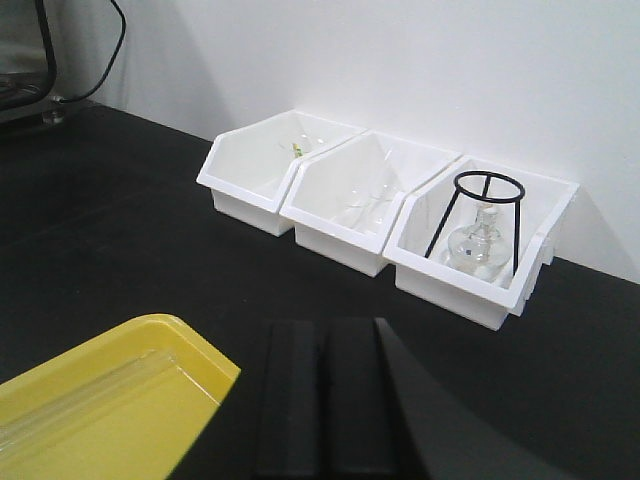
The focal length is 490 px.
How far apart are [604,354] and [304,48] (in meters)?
0.609

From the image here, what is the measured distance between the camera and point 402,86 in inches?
29.23

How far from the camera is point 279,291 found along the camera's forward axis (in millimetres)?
606

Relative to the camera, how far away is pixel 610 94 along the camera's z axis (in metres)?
0.594

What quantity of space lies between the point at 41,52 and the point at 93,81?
184 millimetres

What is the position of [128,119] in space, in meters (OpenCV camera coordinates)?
(-0.437, -0.240, 1.131)

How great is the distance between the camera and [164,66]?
1027mm

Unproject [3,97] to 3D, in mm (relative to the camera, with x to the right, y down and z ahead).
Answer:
(-627, -252, 985)

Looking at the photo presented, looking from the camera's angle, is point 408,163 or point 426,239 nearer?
point 426,239

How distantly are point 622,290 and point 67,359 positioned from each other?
64.8cm

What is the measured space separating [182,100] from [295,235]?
1.607 feet

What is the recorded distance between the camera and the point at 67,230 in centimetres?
70.7

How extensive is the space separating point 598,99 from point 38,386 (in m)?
0.674

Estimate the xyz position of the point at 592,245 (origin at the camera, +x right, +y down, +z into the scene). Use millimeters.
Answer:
(367, 28, 675)

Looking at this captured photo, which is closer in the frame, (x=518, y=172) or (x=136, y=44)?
(x=518, y=172)

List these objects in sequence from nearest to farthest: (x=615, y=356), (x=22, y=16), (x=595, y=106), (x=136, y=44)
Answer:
(x=615, y=356), (x=595, y=106), (x=22, y=16), (x=136, y=44)

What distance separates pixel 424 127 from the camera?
0.748 metres

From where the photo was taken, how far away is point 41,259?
0.642 m

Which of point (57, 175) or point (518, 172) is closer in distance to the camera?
point (518, 172)

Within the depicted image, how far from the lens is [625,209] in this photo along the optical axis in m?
0.634

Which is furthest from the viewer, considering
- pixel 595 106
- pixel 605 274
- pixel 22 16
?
pixel 22 16

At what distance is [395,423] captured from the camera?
81 mm

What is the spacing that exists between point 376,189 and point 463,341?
32.4 centimetres
